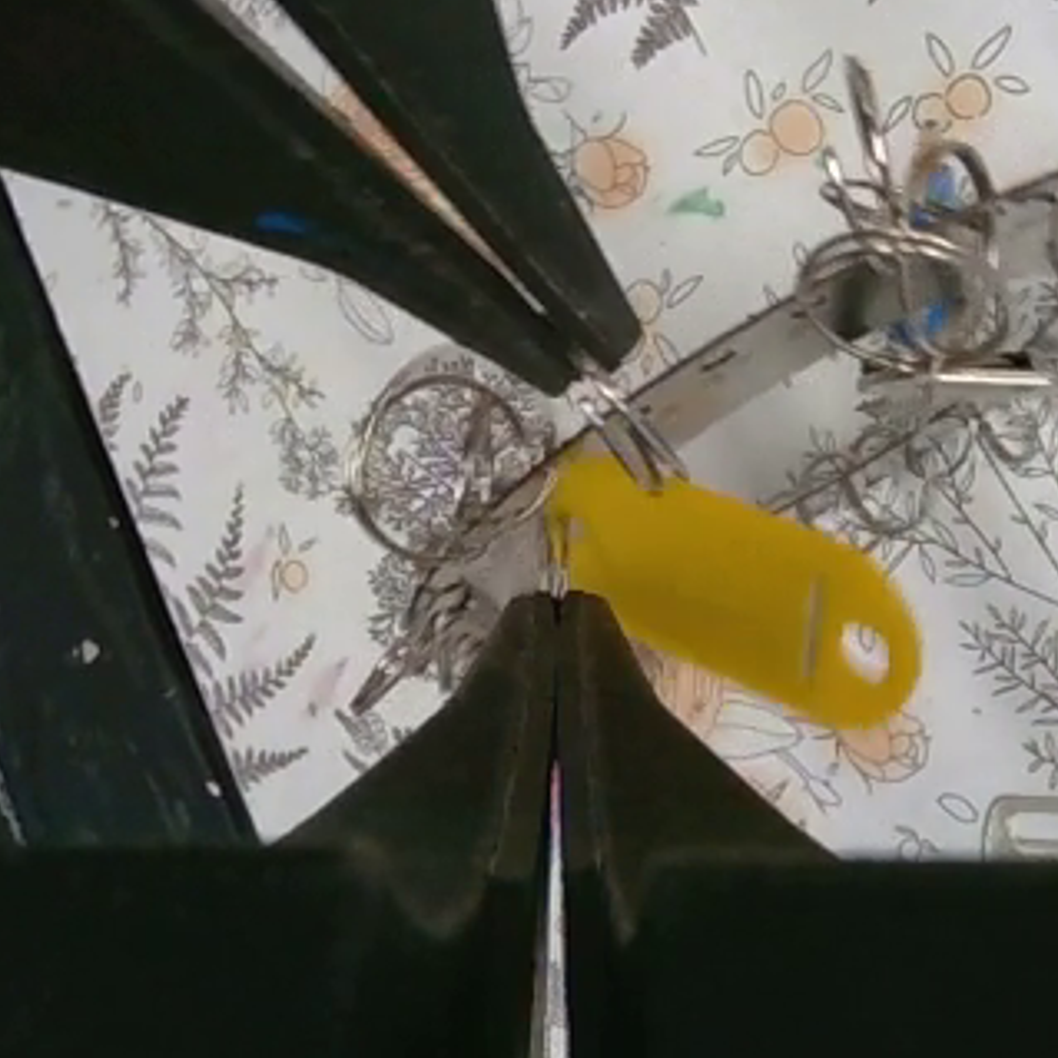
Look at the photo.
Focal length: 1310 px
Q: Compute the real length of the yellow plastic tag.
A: 0.045 m.
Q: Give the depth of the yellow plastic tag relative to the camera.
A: 0.136 m.
